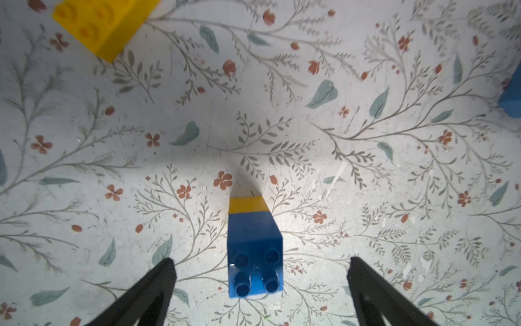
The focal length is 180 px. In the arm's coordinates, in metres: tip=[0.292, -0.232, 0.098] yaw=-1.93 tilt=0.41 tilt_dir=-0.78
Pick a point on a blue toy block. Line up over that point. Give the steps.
Blue toy block: at (256, 276)
Going straight down, the gripper lands at: (258, 261)
Error right in the image ≈ -0.001 m
Error up in the image ≈ -0.008 m
Image right, in the arm's axes = (cos(yaw), sin(yaw)) = (cos(-1.93), sin(-1.93)) = (-0.352, -0.936)
Image up, in the arm's axes = (-sin(yaw), cos(yaw)) = (0.936, -0.352)
Move = error right × image right + error up × image up = -0.001 × (-0.352, -0.936) + (-0.008) × (0.936, -0.352) = (-0.007, 0.004) m
Target = tip + move = (0.292, -0.232) + (-0.007, 0.004) = (0.285, -0.228) m
Length of the move = √((-0.007)² + 0.004²) = 0.008 m
Lined up before the move (within 0.02 m)? 0.008 < 0.02, so yes
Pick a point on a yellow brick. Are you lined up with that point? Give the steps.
Yellow brick: at (104, 23)
Going straight down, the gripper lands at: (258, 261)
Error right in the image ≈ -0.098 m
Error up in the image ≈ 0.138 m
Image right, in the arm's axes = (cos(yaw), sin(yaw)) = (cos(-1.93), sin(-1.93)) = (-0.352, -0.936)
Image up, in the arm's axes = (-sin(yaw), cos(yaw)) = (0.936, -0.352)
Move = error right × image right + error up × image up = -0.098 × (-0.352, -0.936) + 0.138 × (0.936, -0.352) = (0.164, 0.043) m
Target = tip + move = (0.292, -0.232) + (0.164, 0.043) = (0.456, -0.189) m
Length of the move = √(0.164² + 0.043²) = 0.170 m
Lined up (within 0.02 m)? 0.170 ≥ 0.02, so no
